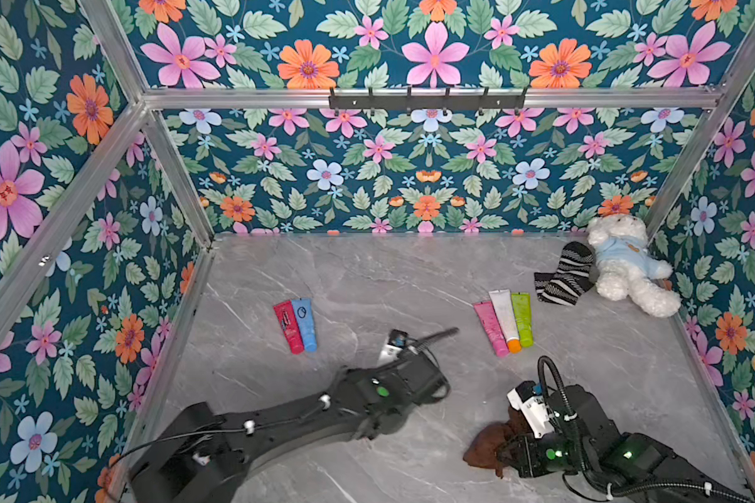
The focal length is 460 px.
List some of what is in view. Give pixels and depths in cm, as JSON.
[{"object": "green Curaprox toothpaste tube", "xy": [521, 301], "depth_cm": 108.2}, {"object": "white tube orange cap", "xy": [504, 305], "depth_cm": 106.2}, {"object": "white teddy bear", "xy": [627, 269], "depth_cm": 104.6}, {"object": "striped black white sock", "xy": [577, 273], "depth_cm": 111.8}]
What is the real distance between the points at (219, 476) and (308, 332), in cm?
59.7
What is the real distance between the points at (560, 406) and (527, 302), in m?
0.451
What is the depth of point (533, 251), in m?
1.205
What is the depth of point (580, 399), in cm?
64.7
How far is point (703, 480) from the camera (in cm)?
54.7
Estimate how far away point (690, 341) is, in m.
1.078
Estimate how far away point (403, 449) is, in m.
0.873
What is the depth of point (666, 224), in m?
1.176
